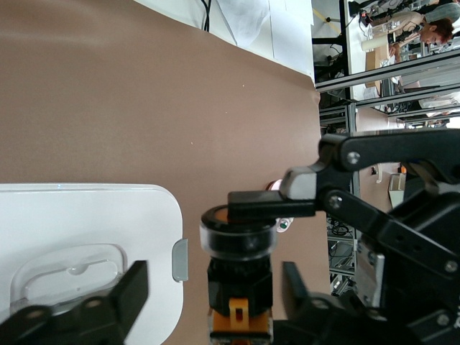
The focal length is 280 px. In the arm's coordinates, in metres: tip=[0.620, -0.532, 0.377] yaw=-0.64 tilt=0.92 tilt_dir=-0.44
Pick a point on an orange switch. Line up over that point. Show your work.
Orange switch: at (240, 290)
Spot straight below the gripper: (214, 280)
Offset right in the image ≈ -0.006 m (measured parallel to the ground, though from here the point appears right of the landing spot)
Offset up in the image ≈ 0.000 m
Image right, in the arm's axes = (cos(yaw), sin(yaw)) = (cos(-0.64), sin(-0.64)) = (0.802, -0.597)
Image up, in the arm's axes = (-sin(yaw), cos(yaw)) = (0.597, 0.802)
Move = offset right · image right + offset up · image up = -0.006 · (0.802, -0.597) + 0.000 · (0.597, 0.802) = (-0.005, 0.004) m
Goal = tip + move = (0.620, -0.532) + (-0.005, 0.004) = (0.615, -0.528) m
Distance to move = √((-0.005)² + 0.004²) = 0.006 m
Lined up to begin with (within 0.02 m)? 0.006 < 0.02, so yes
